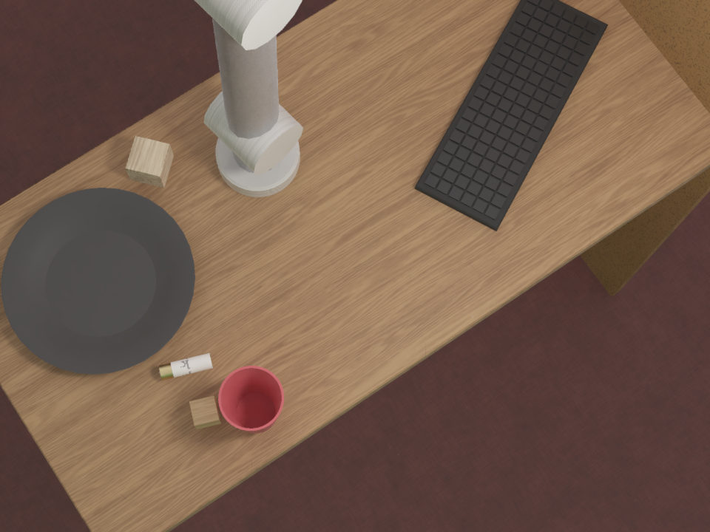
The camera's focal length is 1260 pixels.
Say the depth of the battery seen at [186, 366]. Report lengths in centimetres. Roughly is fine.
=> Roughly 169 cm
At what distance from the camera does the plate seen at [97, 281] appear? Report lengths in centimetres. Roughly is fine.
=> Roughly 174 cm
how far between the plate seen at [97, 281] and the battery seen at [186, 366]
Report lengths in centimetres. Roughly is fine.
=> Roughly 18 cm
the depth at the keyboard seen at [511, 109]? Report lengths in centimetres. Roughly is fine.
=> Roughly 180 cm
